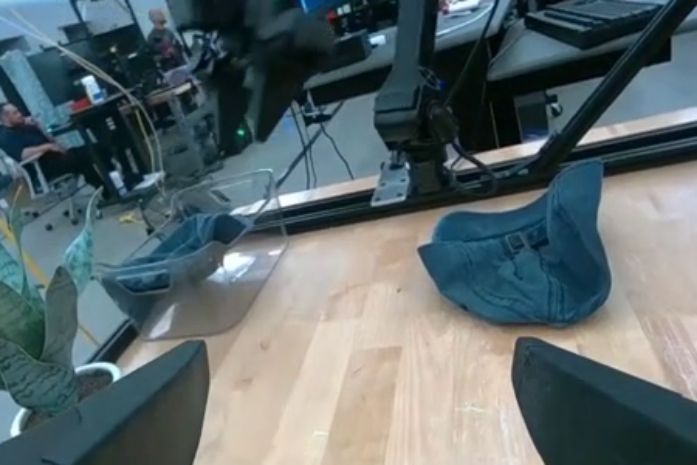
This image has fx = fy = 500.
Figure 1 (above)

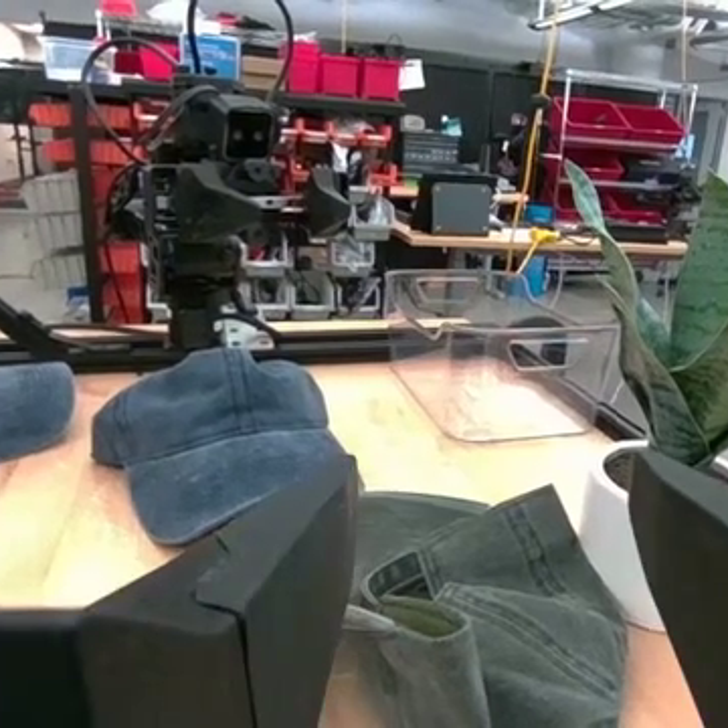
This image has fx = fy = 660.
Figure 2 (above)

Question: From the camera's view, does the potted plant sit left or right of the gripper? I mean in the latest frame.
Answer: Right

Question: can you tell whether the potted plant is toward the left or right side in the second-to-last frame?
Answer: Left

